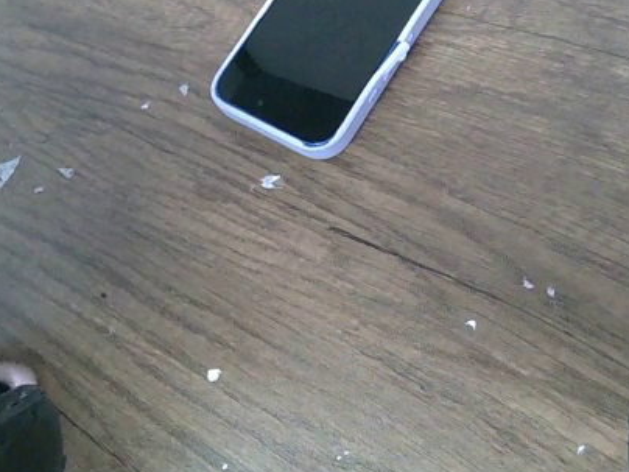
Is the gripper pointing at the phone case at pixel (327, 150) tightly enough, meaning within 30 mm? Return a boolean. True
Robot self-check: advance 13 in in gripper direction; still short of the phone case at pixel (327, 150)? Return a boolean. False
